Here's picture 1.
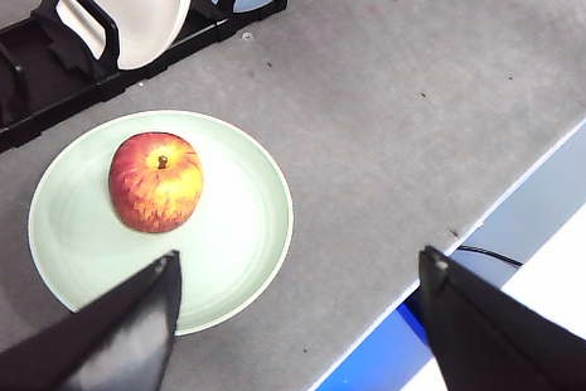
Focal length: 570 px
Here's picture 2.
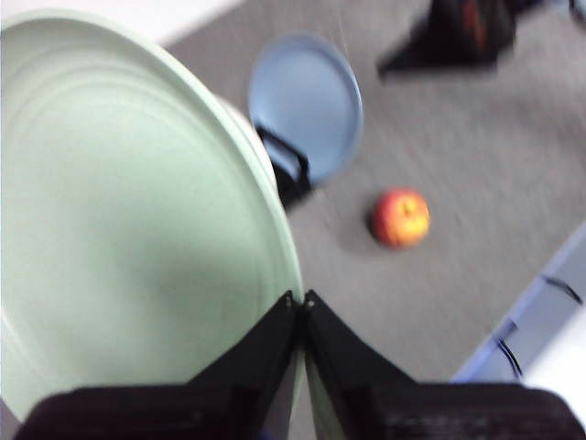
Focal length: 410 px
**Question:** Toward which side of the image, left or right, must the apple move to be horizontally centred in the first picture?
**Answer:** right

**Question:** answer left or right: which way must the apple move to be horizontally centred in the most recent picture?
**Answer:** left

